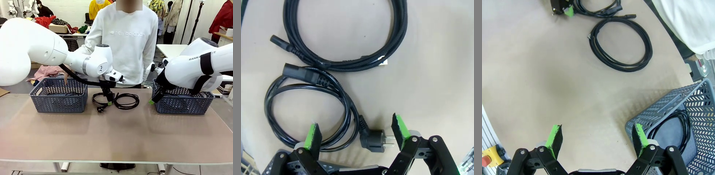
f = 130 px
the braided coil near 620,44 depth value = 33 centimetres
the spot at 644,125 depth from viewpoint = 23 centimetres
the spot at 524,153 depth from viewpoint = 8 centimetres
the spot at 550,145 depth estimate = 9 centimetres
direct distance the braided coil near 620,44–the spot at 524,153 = 33 centimetres
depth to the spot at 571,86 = 30 centimetres
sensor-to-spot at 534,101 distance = 29 centimetres
